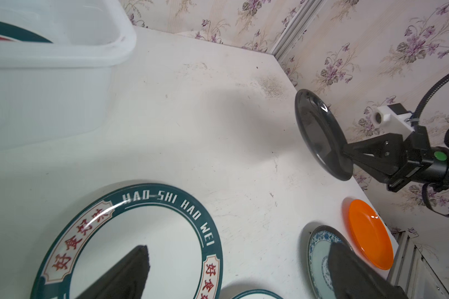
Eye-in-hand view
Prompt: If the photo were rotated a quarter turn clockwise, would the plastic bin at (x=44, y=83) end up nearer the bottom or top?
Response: Top.

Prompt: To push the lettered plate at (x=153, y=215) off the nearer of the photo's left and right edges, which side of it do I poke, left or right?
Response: Right.

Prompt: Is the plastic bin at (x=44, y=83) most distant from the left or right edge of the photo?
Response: Right.

